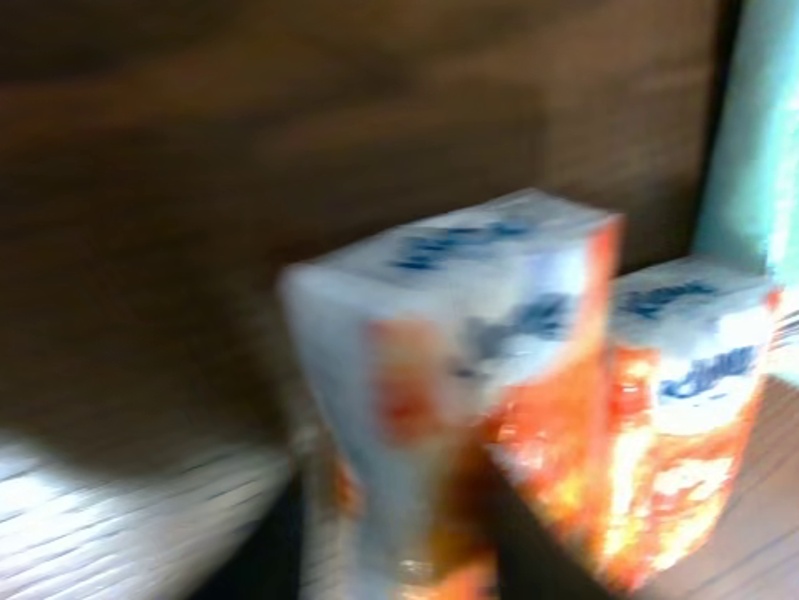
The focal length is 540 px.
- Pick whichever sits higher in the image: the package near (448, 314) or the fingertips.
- the package near (448, 314)
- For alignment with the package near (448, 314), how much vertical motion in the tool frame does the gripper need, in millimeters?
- 39mm up
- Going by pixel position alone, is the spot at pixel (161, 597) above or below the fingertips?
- below
